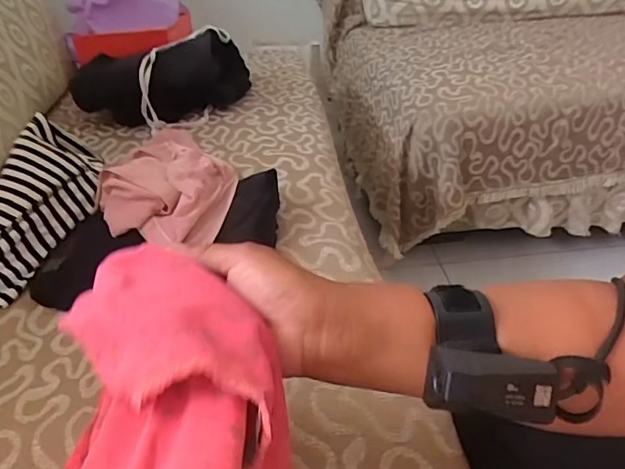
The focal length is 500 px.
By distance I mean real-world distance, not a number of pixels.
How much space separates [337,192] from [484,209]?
51.8 cm

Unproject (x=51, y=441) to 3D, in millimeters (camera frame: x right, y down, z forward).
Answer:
(-209, 165, 401)

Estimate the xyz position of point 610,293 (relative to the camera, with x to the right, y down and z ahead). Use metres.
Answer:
(0.199, 0.039, 0.340)

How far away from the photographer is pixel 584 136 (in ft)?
3.37

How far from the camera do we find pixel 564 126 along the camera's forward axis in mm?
1004

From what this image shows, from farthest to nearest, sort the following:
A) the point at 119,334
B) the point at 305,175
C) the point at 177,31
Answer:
the point at 177,31 → the point at 305,175 → the point at 119,334

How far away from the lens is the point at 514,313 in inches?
12.42

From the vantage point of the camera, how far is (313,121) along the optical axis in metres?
0.90

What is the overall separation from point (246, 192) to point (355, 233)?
5.89 inches

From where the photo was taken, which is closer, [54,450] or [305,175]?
[54,450]

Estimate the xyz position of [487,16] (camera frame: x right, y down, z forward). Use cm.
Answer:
(45.0, -56.3, 130.6)

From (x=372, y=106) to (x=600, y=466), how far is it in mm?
926

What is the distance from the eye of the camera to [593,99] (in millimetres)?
997

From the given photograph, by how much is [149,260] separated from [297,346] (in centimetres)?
11.7

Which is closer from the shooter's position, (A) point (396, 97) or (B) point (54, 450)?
(B) point (54, 450)

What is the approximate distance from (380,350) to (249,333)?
0.08 meters

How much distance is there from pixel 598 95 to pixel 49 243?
1.01 m

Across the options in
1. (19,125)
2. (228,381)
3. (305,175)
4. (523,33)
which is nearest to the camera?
(228,381)

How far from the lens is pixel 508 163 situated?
1.03m

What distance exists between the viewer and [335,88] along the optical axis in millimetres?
1416

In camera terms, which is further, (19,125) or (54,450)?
(19,125)

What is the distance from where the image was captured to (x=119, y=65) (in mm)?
895

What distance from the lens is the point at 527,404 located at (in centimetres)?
27.2
